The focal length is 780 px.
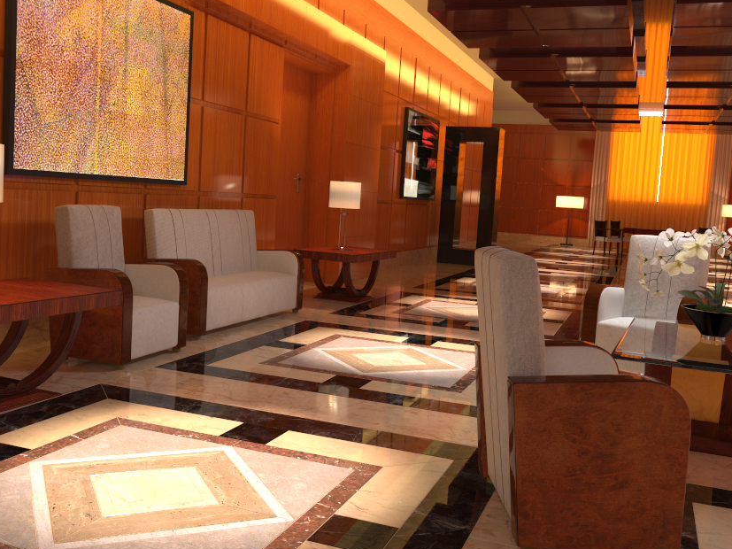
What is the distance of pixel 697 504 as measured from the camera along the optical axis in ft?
10.2

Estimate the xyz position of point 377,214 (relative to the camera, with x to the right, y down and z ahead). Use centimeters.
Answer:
(17, -89, 1162)

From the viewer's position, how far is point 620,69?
12.0 m

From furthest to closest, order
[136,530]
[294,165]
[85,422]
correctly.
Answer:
1. [294,165]
2. [85,422]
3. [136,530]

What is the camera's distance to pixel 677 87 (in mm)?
13437

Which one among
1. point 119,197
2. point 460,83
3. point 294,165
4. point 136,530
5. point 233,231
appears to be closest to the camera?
point 136,530

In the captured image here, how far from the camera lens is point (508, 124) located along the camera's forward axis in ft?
83.1

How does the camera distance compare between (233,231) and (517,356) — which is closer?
(517,356)

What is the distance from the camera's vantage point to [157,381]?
4483mm

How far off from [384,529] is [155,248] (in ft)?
12.3

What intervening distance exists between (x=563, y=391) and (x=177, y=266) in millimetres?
3410

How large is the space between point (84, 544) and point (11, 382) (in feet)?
5.46

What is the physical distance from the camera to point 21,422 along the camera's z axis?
3.57 metres

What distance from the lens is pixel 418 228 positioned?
13758mm

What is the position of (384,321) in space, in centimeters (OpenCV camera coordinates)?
(17, 43, 717)

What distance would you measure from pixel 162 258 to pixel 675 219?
20.9 m

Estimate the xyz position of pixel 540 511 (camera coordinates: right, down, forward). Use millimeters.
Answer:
(549, 746, 2498)

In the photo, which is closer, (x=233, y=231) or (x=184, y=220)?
(x=184, y=220)

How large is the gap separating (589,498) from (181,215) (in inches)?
175

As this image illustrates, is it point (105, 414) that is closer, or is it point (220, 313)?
point (105, 414)

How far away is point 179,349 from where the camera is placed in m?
5.27

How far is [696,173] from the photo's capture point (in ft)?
77.0

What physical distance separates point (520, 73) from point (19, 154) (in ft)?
31.6
